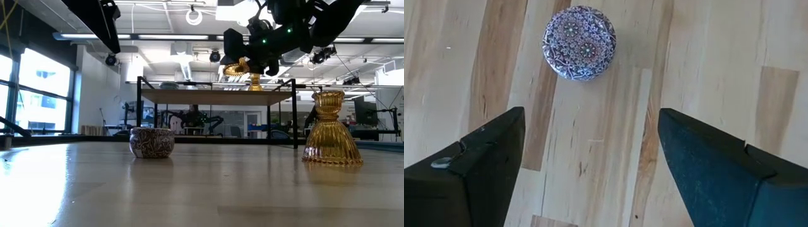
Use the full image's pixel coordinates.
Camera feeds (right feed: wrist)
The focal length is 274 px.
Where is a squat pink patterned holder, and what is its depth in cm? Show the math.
Pixel: (579, 43)
Endpoints: (542, 43), (616, 43)
Span in pixels = 616 − 542 = 74 px
Physical span ≈ 6.1 cm
Distance from the camera = focal length × physical span ÷ span in pixels = 274 × 6.1 ÷ 74 = 22.6 cm
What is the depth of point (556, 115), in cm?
26.2
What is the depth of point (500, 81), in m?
0.273
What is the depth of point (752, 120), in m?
0.241
